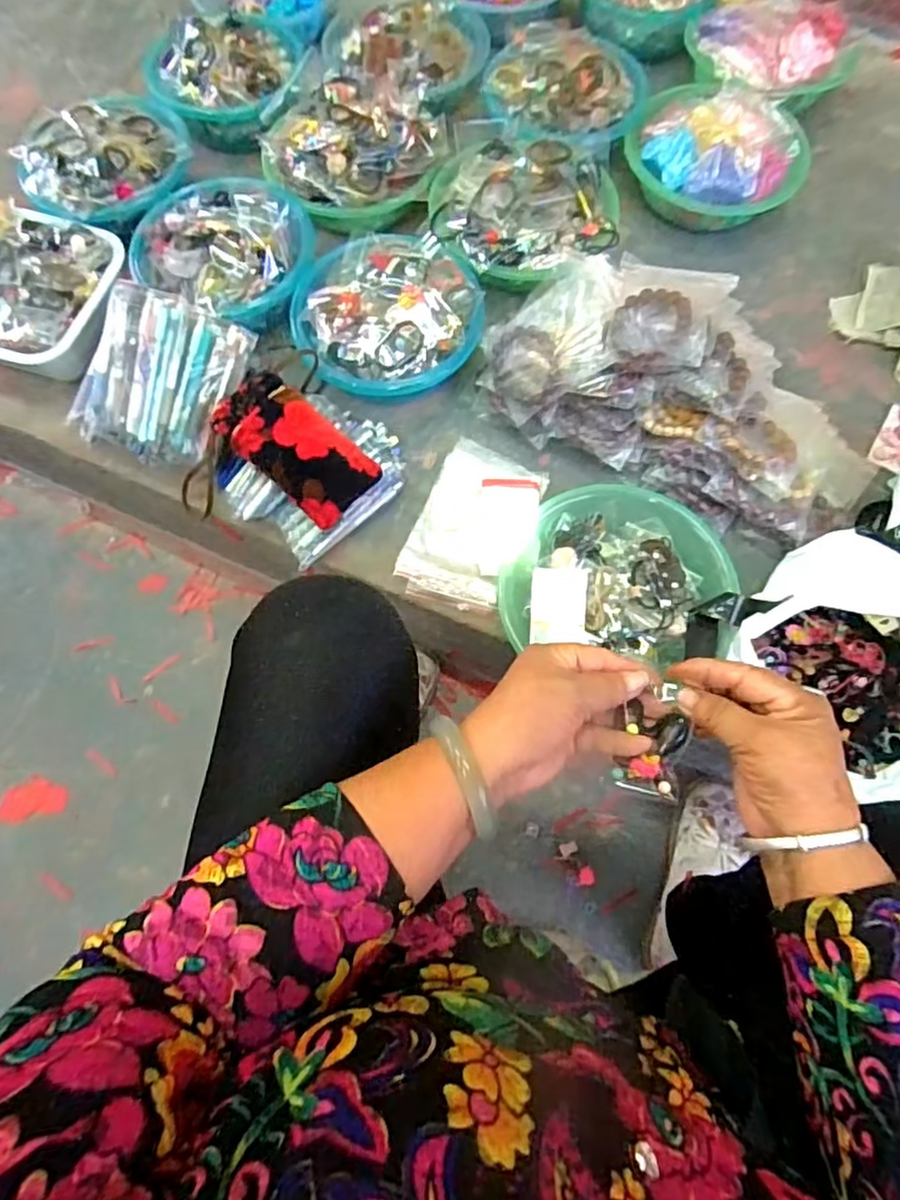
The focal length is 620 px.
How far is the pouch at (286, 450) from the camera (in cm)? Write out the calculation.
Opposite edges: (221, 402), (344, 515)
Actual span ≈ 18.1 cm
Span in the image = √((344 - 221)² + (515 - 402)²) = 167 px
Depth = focal length × actual span / span in the image = 620 × 18.1 / 167 = 67.2 cm
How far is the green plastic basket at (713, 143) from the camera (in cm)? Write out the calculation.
Opposite edges: (623, 155), (811, 155)
Actual span ≈ 25.4 cm
Span in the image = 811 - 623 = 188 px
Depth = focal length × actual span / span in the image = 620 × 25.4 / 188 = 83.8 cm
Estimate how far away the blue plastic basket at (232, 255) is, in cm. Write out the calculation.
Opposite edges: (146, 215), (300, 283)
Actual span ≈ 20.8 cm
Span in the image = √((300 - 146)² + (283 - 215)²) = 168 px
Depth = focal length × actual span / span in the image = 620 × 20.8 / 168 = 76.8 cm
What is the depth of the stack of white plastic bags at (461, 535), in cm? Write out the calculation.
Opposite edges: (490, 449), (418, 597)
Actual span ≈ 19.0 cm
Span in the image = √((490 - 418)² + (597 - 449)²) = 165 px
Depth = focal length × actual span / span in the image = 620 × 19.0 / 165 = 71.4 cm
